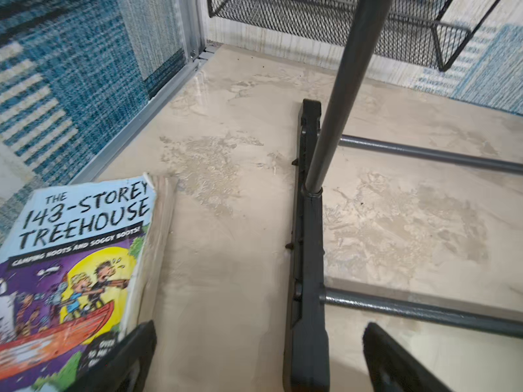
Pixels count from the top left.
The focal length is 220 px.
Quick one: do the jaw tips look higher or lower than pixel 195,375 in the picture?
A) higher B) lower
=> A)
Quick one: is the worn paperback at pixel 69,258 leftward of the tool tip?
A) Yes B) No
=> A)
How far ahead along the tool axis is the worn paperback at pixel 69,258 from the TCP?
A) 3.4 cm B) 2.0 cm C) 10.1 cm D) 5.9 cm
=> D)
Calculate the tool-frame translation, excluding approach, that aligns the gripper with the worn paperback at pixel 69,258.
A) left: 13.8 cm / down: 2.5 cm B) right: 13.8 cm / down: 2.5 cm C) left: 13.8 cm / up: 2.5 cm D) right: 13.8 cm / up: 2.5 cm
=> A)
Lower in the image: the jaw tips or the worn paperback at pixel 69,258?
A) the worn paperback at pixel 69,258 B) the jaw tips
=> B)
